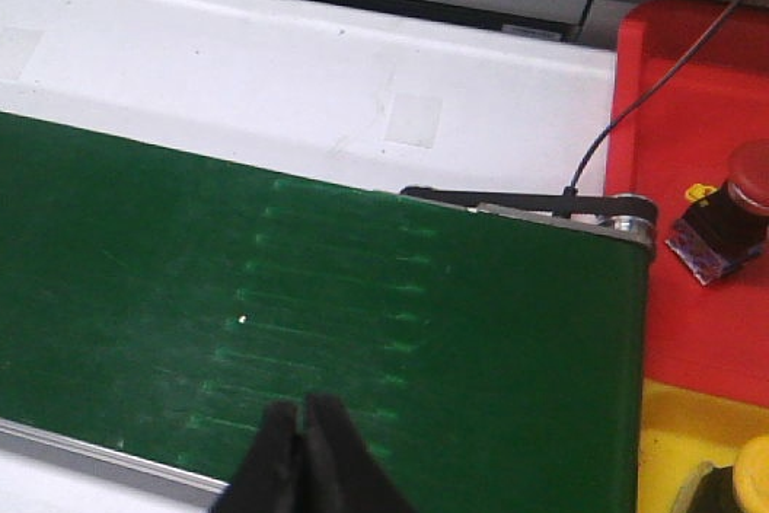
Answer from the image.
From the jaws, how far left or right is the green conveyor belt at (123,295)? Roughly is fine.
Answer: Approximately 82 millimeters left.
If I want the fingers aimed exactly at the yellow button at (750,470), how do I shift them without going forward? Roughly is fine.
Answer: Slide 162 millimeters right and 94 millimeters down.
Would you say the red tray at (705,331) is less than 200 millimeters from the gripper's fingertips?
Answer: no
need to line the fingers up with the red button at (750,156), which way, left or right?
Answer: Going by the photo, right.
